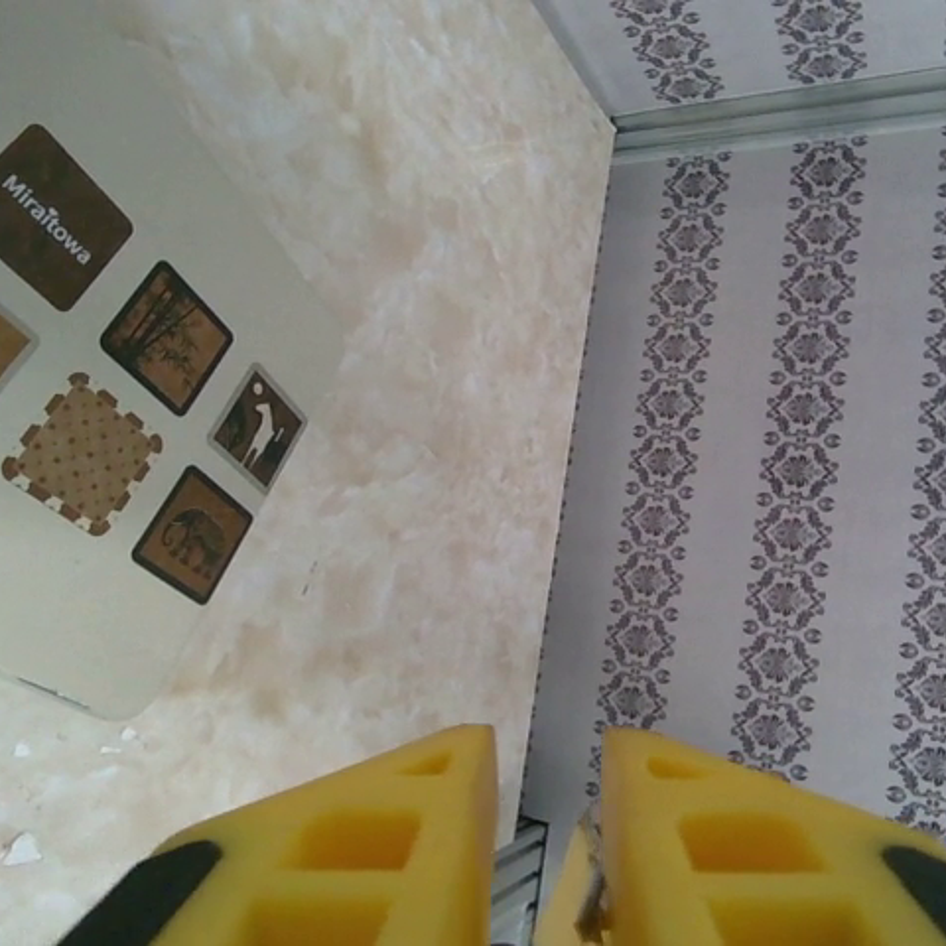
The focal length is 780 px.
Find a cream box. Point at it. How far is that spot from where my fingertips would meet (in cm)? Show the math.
Where the fingertips would meet: pixel (547, 762), depth ≈ 9.4 cm
Cream box: pixel (2, 572), depth ≈ 22.1 cm
Forward = object depth - fingertip depth = 22.1 - 9.4 = 12.7 cm
Right of the fingertips ≈ -15.6 cm
Down from the fingertips ≈ -0.7 cm
Total distance = √(forward² + right² + down²) = √(12.7² + (-15.6)² + (-0.7)²) = 20.1 cm
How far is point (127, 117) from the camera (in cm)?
24.3
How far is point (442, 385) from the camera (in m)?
0.556
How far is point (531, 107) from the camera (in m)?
0.639
